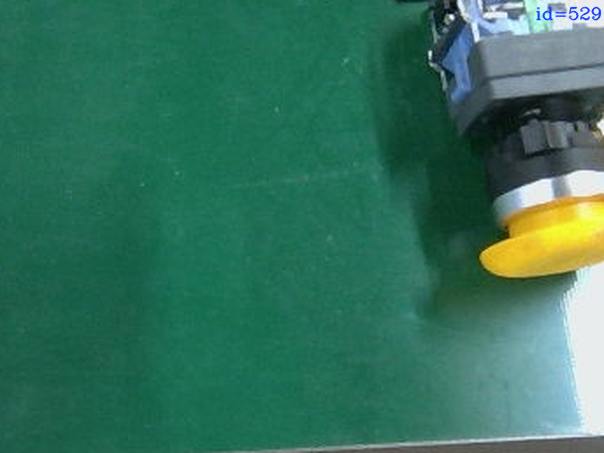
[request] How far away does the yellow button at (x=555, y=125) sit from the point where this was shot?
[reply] 20.2 cm
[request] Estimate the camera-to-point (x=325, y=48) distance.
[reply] 22.1 cm
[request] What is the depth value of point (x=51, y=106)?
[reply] 21.0 cm
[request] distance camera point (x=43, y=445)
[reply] 19.2 cm
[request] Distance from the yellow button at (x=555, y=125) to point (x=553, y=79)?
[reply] 1.1 cm
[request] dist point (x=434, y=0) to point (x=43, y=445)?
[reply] 15.2 cm
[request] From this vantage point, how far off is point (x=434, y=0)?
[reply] 22.3 cm
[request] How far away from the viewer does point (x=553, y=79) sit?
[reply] 19.9 cm
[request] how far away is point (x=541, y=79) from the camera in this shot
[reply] 19.8 cm
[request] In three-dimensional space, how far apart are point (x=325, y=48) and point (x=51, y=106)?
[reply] 7.3 cm
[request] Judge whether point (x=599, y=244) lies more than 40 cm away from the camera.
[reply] No
